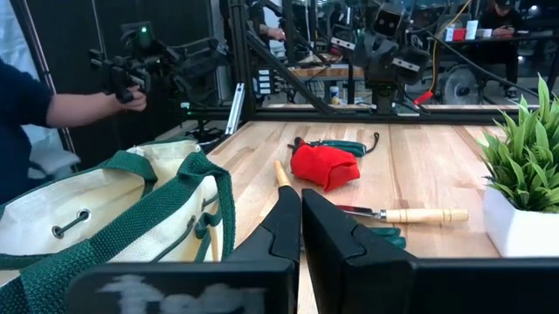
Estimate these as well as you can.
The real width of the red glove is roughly 61 mm.
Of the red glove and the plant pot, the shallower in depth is the plant pot.
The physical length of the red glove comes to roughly 104 mm.
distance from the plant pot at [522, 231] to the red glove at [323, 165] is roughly 235 mm
